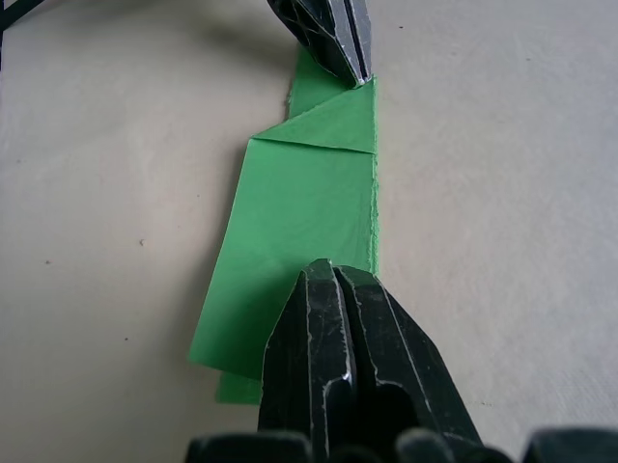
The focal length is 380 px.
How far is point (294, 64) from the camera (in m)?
0.150
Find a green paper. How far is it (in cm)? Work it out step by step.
Position in the image: (305, 207)
Endpoints: (230, 217), (376, 258)
Apparent size = sqrt((376 - 230)^2 + (258 - 217)^2) = 152 px
Real size: about 4.5 cm
Distance = focal length * real size / apparent size = 380 * 4.5 / 152 = 11.2 cm
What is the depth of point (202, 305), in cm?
10.7
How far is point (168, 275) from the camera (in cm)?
11.2
